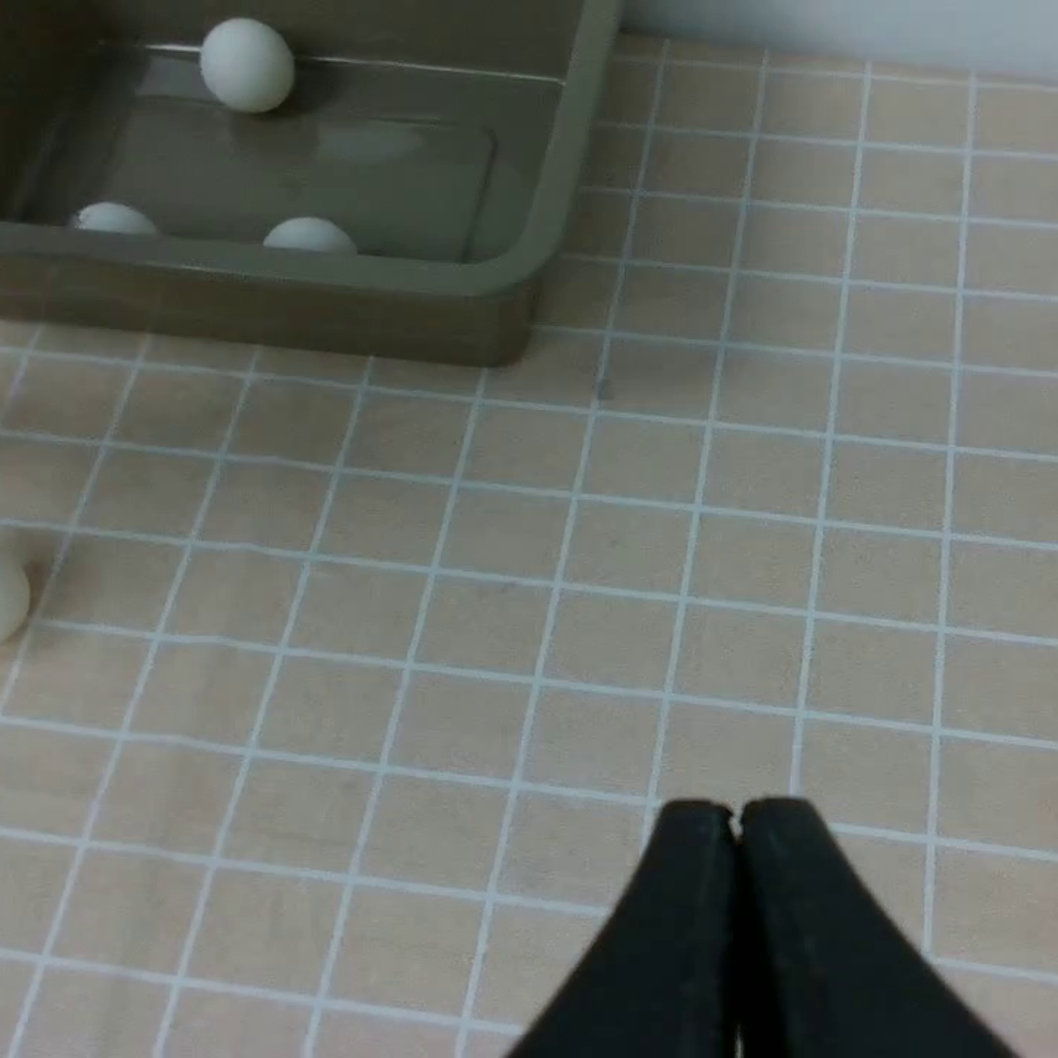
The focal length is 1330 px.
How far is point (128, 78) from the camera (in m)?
0.630
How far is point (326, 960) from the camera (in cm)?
44.1
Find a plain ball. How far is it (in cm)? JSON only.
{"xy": [247, 63], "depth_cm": 60.0}
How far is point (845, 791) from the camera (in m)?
0.461
